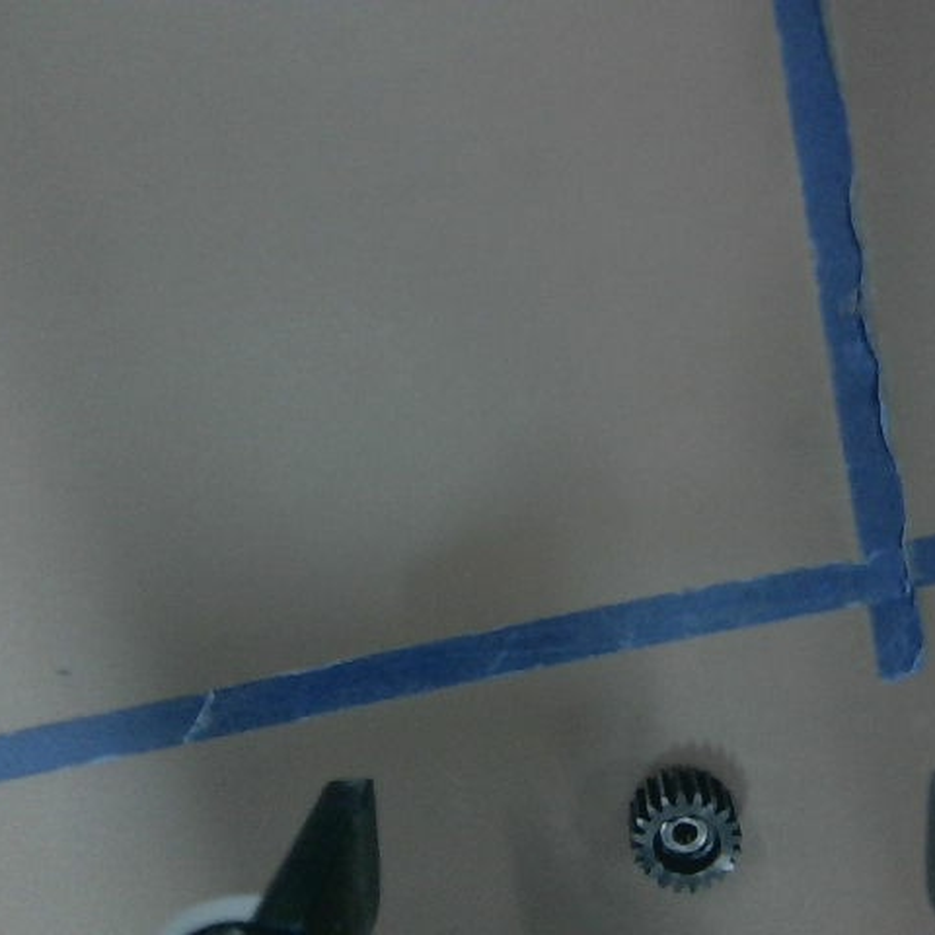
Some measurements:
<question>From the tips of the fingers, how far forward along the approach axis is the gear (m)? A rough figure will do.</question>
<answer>Approximately 0.02 metres</answer>
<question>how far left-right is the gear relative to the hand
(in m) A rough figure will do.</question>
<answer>0.01 metres right</answer>
